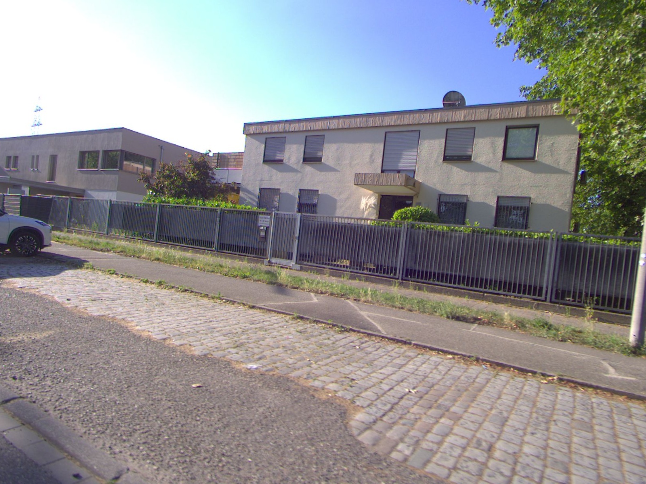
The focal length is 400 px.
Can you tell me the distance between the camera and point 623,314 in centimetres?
988

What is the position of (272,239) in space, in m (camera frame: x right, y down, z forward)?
(-1.96, -0.08, 15.59)

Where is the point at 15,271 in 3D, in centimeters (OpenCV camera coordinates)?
(-679, 62, 887)

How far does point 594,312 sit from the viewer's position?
995 cm

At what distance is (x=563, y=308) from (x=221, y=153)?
2287cm

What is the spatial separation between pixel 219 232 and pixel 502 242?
442 inches

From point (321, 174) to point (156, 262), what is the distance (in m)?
9.98

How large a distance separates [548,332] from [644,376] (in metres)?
2.11

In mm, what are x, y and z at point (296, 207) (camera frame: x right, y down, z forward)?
(-1379, -1786, 21197)

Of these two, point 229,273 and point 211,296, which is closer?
point 211,296

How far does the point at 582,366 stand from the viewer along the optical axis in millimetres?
5436

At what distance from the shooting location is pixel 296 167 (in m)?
21.4

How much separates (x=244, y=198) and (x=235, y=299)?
52.7 ft

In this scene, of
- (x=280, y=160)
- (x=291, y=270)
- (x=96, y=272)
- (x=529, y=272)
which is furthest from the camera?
(x=280, y=160)

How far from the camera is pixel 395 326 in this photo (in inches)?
264

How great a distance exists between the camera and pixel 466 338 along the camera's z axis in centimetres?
629

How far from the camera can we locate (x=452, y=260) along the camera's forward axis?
39.6ft

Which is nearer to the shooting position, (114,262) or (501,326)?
(501,326)

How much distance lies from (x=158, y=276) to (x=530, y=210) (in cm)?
1341

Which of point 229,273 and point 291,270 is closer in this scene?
point 229,273

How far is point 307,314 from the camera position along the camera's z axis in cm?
693

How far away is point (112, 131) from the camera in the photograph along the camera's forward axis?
30.6m

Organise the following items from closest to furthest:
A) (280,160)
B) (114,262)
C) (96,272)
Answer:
(96,272)
(114,262)
(280,160)
